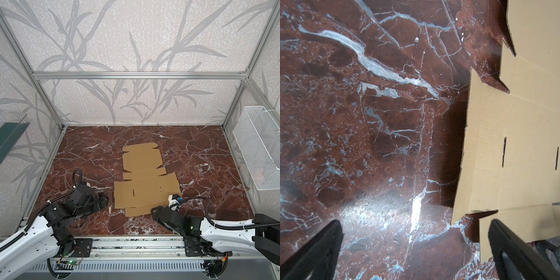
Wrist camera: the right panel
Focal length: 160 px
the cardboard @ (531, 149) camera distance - 242 millimetres.
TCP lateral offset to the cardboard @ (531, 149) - Right: 180 millimetres.
